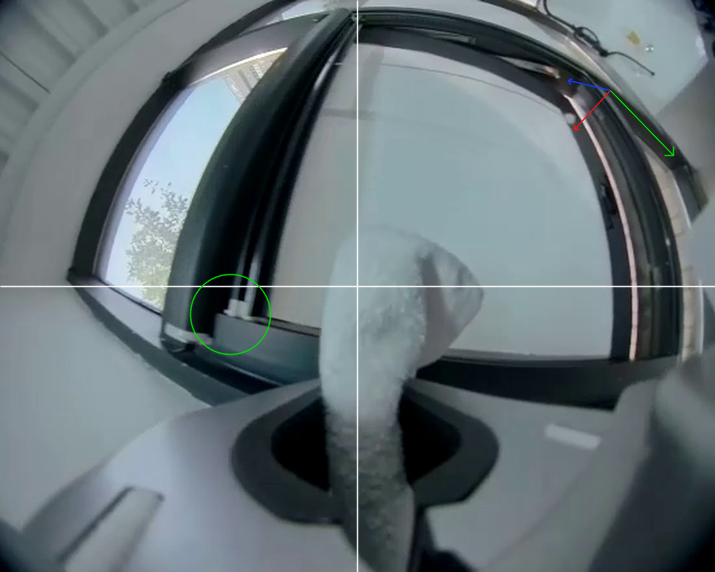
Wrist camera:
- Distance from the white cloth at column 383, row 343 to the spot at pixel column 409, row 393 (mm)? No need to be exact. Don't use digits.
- Twenty-six millimetres
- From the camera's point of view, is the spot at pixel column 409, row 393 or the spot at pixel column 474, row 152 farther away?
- The spot at pixel column 474, row 152
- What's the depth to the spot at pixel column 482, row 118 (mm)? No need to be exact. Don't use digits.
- Two hundred sixty-two millimetres
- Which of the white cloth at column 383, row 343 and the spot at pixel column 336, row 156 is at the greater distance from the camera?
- The spot at pixel column 336, row 156
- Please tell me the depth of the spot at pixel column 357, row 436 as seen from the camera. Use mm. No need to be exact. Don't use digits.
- Seventy-eight millimetres
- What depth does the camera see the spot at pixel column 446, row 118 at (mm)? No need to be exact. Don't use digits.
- Two hundred fifty-three millimetres
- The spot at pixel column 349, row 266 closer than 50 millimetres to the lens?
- No
